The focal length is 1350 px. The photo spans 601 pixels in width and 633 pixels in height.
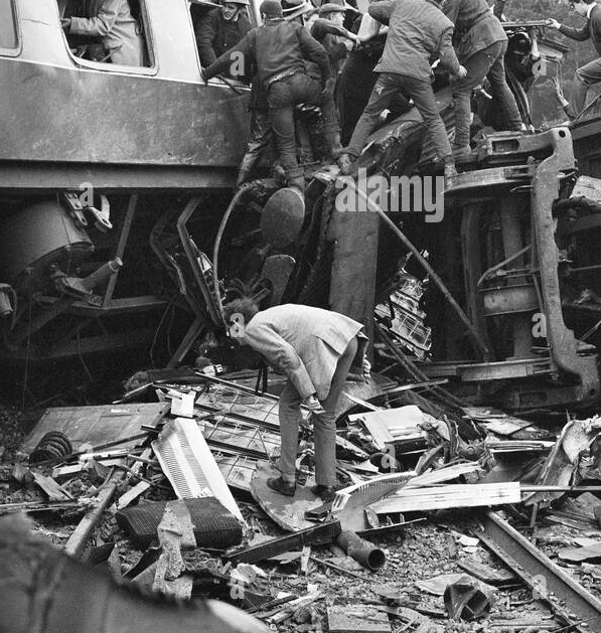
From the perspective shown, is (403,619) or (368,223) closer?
(403,619)

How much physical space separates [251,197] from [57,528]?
400 cm

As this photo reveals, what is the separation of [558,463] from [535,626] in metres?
3.04

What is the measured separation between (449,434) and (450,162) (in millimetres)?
2551

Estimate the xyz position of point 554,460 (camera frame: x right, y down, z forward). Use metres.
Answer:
(1.81, 1.03, 9.63)

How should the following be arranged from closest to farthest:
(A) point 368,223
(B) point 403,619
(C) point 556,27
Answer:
(B) point 403,619 < (A) point 368,223 < (C) point 556,27

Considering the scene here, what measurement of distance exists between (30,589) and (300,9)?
9.24 metres

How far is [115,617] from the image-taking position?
2.27 meters

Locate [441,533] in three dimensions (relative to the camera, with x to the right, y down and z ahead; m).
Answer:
(0.86, 1.32, 8.27)

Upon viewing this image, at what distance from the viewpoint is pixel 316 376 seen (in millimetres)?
8286

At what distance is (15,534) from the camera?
2.27 metres

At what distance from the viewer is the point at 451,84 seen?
11981mm

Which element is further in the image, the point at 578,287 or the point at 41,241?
the point at 578,287

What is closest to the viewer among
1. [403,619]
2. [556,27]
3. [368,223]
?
[403,619]

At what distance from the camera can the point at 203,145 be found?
35.9 ft

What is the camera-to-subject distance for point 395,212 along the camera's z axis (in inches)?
466

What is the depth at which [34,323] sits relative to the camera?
9954mm

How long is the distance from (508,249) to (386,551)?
166 inches

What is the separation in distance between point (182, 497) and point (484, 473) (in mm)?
2223

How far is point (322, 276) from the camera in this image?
38.0ft

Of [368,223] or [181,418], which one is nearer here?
[181,418]

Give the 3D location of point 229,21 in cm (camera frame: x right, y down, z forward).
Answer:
(-61, -253, 1152)

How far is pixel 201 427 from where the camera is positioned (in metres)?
9.73
